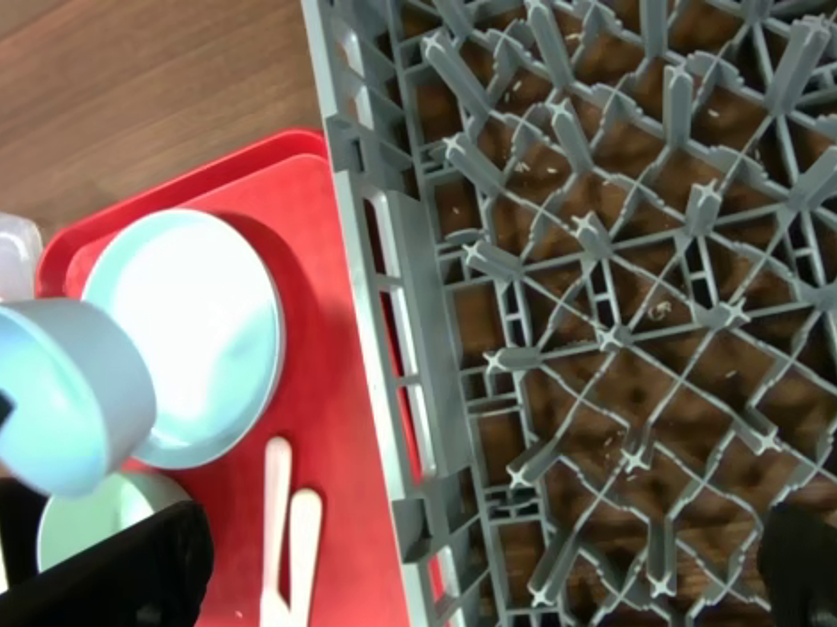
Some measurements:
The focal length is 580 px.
approach-axis distance from the gripper tips to the fork near 271,604:
8.0 in
gripper-frame up/down to the fork near 271,604:
down: 10.6 in
fingertip approach distance the red serving tray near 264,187:
13.3 in
the red serving tray lateral side relative to the gripper:
left
